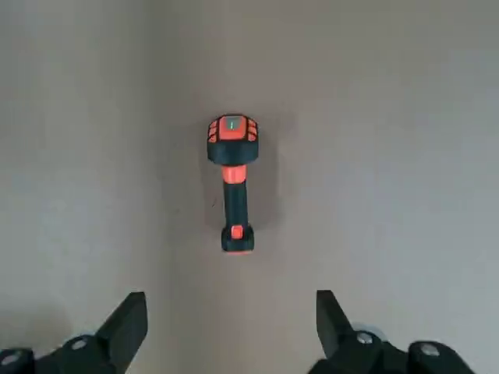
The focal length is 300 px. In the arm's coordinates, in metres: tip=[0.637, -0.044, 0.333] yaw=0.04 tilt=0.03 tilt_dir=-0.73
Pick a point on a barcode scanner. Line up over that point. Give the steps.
Barcode scanner: pixel (232, 185)
Going straight down, the gripper lands at: (240, 202)
Gap right in the image ~ -0.010 m
Gap up in the image ~ 0.024 m
Image right, in the arm's axes = (cos(yaw), sin(yaw)) = (cos(0.04), sin(0.04)) = (0.999, 0.040)
Image up, in the arm's axes = (-sin(yaw), cos(yaw)) = (-0.040, 0.999)
Move = gap right * image right + gap up * image up = -0.010 * (0.999, 0.040) + 0.024 * (-0.040, 0.999) = (-0.011, 0.024) m
Goal = tip + move = (0.637, -0.044) + (-0.011, 0.024) = (0.626, -0.020) m
Distance to move = sqrt((-0.011)**2 + 0.024**2) = 0.026 m
Lined up before the move (within 0.02 m)? 0.026 >= 0.02, so no
